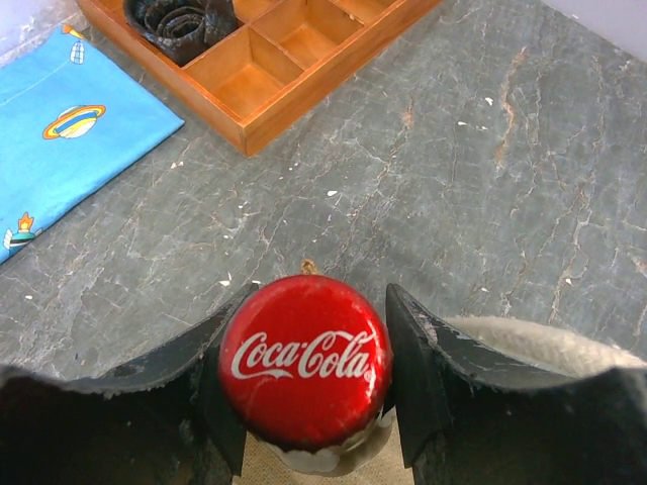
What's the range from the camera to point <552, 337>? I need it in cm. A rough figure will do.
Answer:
Its depth is about 32 centimetres.
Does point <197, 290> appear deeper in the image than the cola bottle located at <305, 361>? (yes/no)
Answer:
Yes
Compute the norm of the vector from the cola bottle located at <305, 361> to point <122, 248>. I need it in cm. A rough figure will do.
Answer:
It comes to 31 centimetres.
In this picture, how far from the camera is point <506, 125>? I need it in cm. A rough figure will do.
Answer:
Depth: 41 centimetres.
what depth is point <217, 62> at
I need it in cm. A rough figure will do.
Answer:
38 centimetres, roughly.
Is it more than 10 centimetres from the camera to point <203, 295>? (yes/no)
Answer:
Yes
